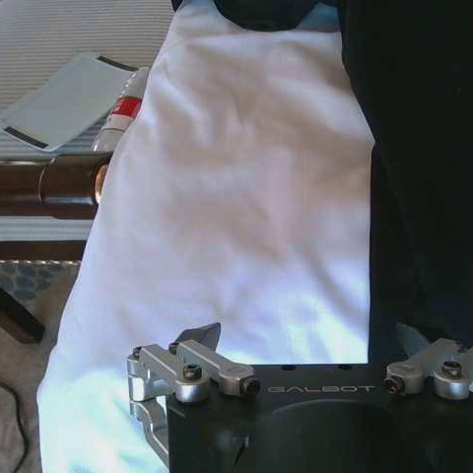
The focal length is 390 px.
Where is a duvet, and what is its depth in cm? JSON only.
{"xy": [236, 196], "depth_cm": 26.2}
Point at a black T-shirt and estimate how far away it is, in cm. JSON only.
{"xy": [463, 176], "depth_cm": 24.9}
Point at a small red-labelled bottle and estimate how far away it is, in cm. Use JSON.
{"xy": [121, 109], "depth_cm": 47.7}
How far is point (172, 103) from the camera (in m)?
0.314
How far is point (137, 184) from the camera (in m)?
0.277
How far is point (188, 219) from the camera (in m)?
0.258
